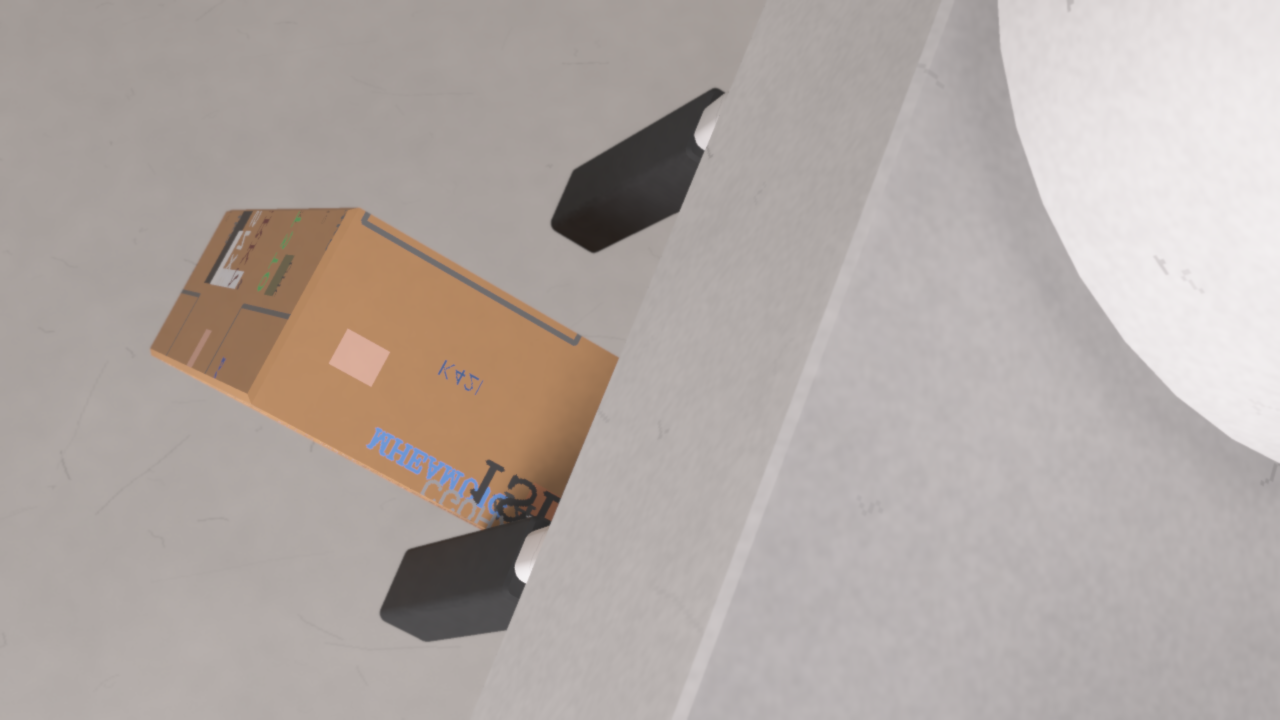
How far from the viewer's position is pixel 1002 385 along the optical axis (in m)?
0.130

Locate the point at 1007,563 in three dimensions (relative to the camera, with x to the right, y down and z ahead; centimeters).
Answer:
(2.3, 1.3, 12.8)

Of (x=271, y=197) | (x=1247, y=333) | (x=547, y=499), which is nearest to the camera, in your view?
(x=1247, y=333)

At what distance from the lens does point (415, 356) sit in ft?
0.774

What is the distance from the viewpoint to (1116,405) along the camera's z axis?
13.4 cm

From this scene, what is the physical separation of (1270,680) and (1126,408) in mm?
20

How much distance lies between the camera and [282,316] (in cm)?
23.5

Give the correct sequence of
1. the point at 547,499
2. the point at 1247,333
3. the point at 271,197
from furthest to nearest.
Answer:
the point at 271,197 → the point at 547,499 → the point at 1247,333

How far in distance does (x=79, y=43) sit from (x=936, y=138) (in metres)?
0.876

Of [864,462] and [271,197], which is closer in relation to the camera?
[864,462]

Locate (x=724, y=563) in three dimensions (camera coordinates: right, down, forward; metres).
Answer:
(0.005, 0.012, 0.120)

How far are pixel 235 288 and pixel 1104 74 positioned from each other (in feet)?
0.553

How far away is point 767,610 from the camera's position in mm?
120

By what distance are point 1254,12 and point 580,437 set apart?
140 mm

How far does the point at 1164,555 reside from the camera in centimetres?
13.4

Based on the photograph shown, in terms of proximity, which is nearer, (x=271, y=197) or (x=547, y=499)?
(x=547, y=499)

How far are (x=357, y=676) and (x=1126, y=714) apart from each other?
0.563 m

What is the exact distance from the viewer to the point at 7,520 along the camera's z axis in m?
0.729

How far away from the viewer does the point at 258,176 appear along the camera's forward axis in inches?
34.45

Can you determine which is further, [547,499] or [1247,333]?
[547,499]

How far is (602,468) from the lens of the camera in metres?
0.144

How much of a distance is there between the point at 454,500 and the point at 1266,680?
0.120 m

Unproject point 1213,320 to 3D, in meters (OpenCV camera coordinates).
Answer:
(0.034, -0.002, 0.125)
